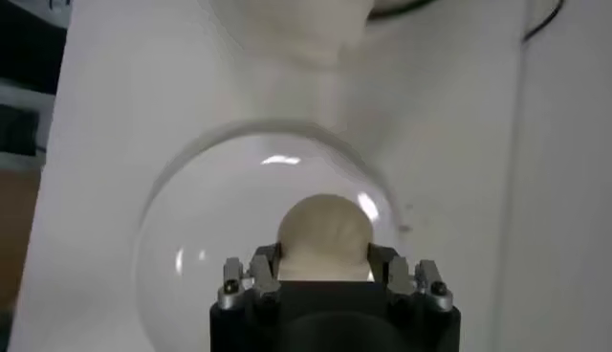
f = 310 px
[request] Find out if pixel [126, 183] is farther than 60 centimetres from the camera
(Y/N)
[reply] N
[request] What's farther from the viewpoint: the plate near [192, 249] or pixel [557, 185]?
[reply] pixel [557, 185]
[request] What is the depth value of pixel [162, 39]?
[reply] 37.9 centimetres
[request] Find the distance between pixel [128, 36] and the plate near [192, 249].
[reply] 26.6 centimetres
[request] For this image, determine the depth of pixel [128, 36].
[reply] 37.3 centimetres
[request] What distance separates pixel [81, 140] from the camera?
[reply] 36.5 centimetres
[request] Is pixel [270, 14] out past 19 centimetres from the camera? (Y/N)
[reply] Y
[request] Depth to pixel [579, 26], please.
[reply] 45.4 centimetres
